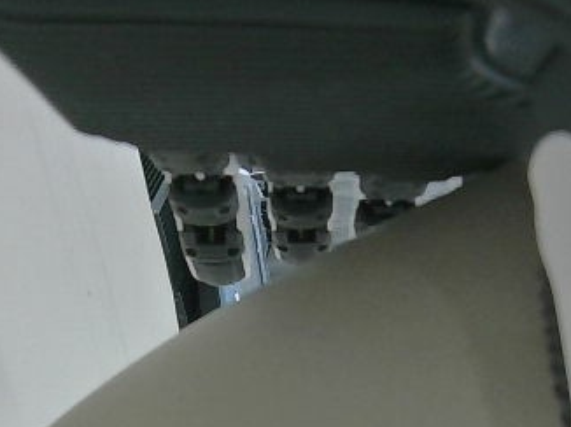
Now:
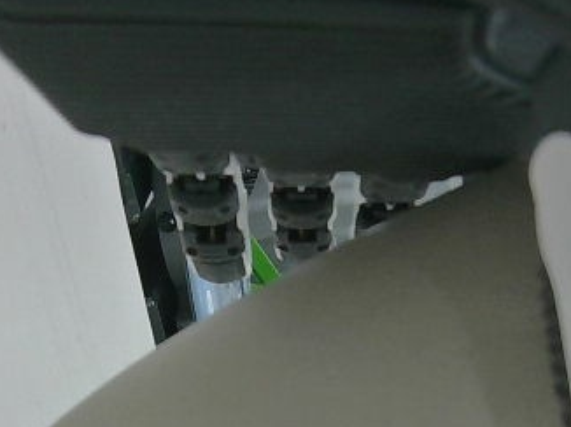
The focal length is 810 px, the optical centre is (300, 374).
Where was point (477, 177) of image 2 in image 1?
on the gripper
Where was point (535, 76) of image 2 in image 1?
on the gripper
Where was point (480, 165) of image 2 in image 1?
on the gripper
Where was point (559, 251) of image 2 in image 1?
on the gripper
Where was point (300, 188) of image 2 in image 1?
on the gripper
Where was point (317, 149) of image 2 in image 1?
on the gripper
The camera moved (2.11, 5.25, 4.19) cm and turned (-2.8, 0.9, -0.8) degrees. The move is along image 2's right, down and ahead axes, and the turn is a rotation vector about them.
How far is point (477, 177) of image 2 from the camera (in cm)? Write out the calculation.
Same point in image 1: it moves with the camera, so can't triangulate
Depth by eye ≈ 11.2 cm
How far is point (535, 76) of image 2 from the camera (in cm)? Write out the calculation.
Same point in image 1: it moves with the camera, so can't triangulate
Depth by eye ≈ 7.8 cm
